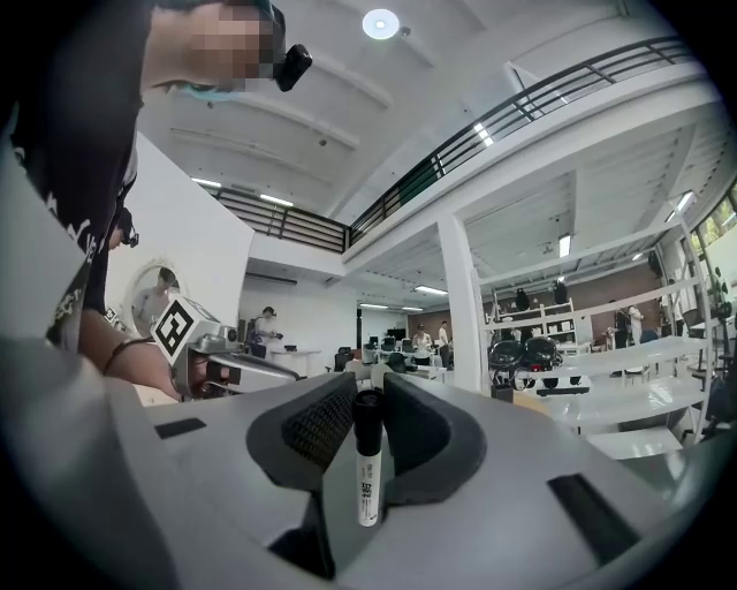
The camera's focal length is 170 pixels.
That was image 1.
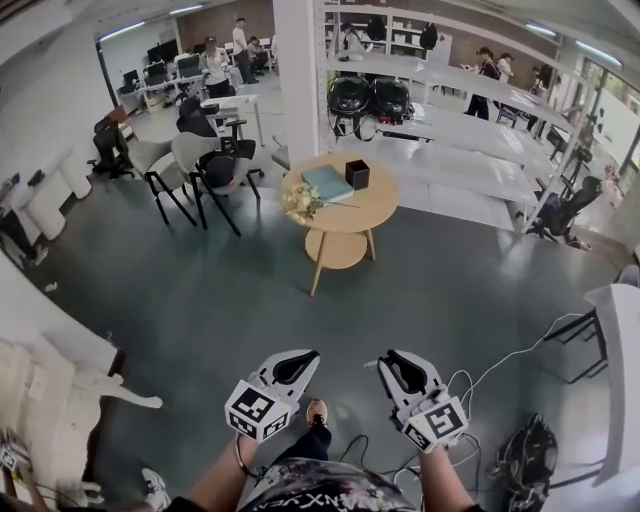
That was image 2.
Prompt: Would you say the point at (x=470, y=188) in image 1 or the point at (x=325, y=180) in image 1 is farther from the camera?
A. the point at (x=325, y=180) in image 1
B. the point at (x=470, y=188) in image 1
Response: A

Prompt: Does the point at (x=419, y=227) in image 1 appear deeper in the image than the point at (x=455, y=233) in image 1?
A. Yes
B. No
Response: A

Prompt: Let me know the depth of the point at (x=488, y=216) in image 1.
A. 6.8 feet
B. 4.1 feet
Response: A

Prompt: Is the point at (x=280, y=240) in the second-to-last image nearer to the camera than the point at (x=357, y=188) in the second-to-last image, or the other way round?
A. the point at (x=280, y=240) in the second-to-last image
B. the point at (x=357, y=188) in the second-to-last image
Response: A

